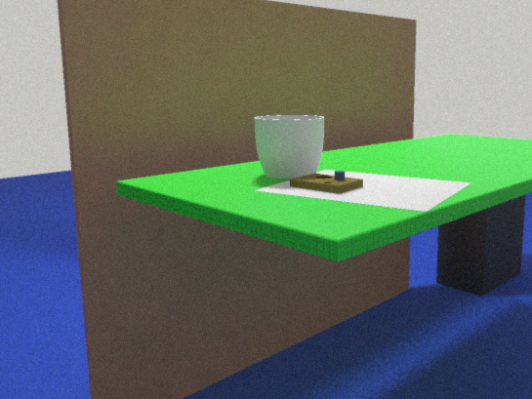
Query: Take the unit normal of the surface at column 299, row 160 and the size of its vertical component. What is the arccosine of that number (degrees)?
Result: 78 degrees
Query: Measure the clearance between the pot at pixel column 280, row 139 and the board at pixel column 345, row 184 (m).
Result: 0.028 m
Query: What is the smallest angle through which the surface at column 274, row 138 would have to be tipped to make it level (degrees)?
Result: 87 degrees
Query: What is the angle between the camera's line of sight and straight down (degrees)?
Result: 77 degrees
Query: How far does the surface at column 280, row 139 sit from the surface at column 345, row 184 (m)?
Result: 0.179 m
